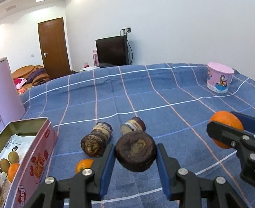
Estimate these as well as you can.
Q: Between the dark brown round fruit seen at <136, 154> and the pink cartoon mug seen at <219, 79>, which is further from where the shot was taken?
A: The pink cartoon mug is the farther one.
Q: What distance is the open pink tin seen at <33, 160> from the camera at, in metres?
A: The open pink tin seen at <33, 160> sits about 0.144 m away.
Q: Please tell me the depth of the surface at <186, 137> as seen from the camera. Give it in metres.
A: Close to 0.205 m.
